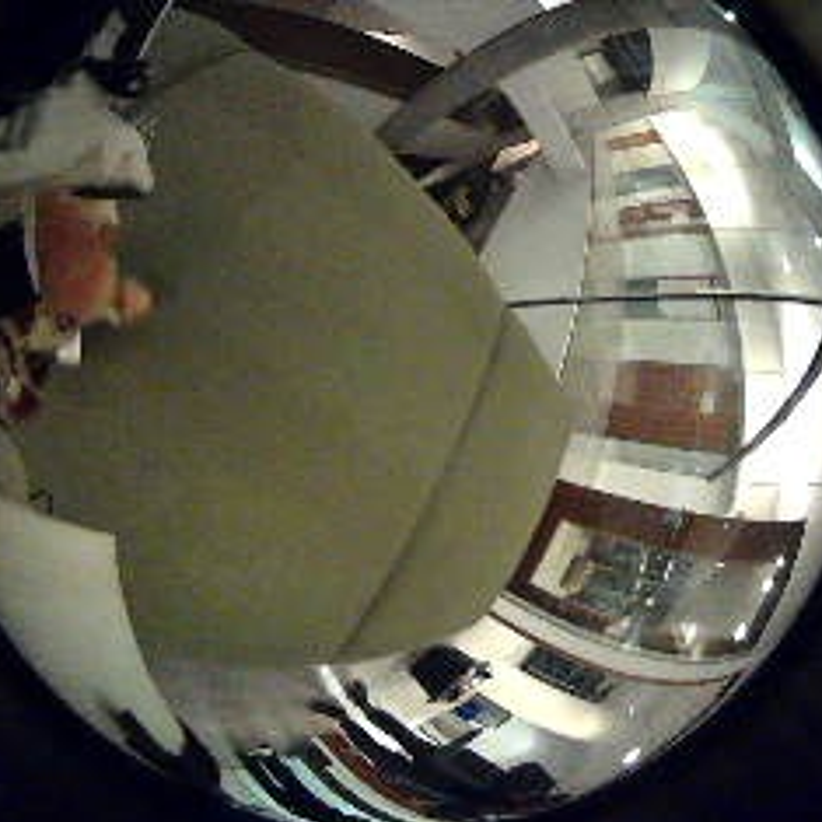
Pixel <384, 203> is 0 mm above the work surface.
